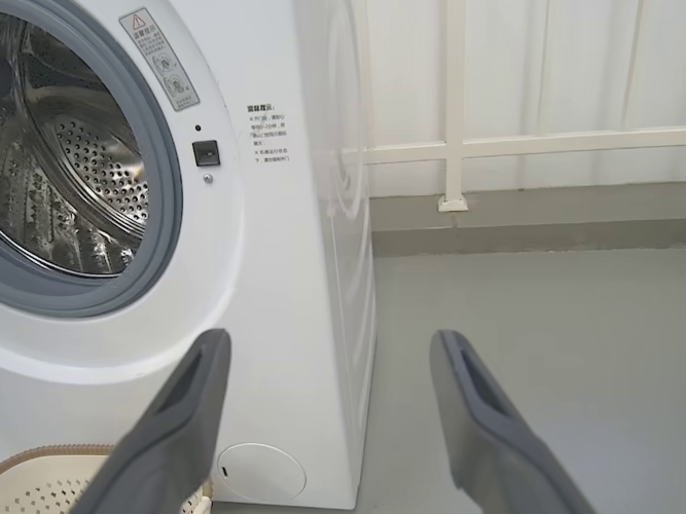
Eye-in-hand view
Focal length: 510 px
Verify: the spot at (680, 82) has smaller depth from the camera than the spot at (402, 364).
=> no
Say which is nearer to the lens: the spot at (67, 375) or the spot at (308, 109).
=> the spot at (308, 109)
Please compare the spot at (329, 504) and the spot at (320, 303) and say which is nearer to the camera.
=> the spot at (320, 303)
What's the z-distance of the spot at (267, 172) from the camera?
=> 40.2 cm
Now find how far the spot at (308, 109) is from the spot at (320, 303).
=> 17.0 cm
